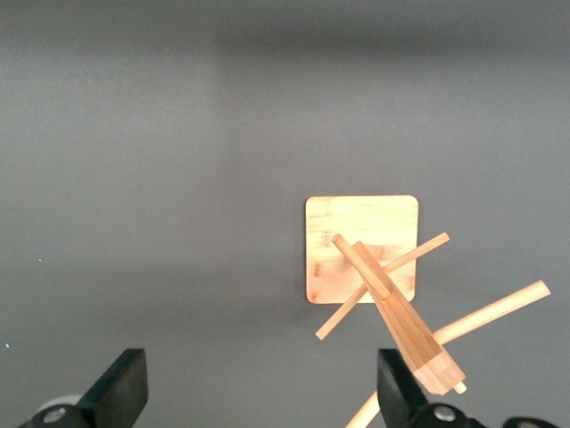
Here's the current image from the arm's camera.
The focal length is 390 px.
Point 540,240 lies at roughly 576 millimetres from the camera.
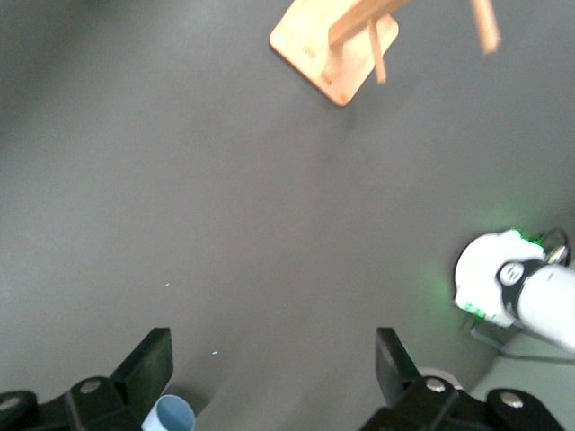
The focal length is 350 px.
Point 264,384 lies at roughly 664 millimetres from the camera.
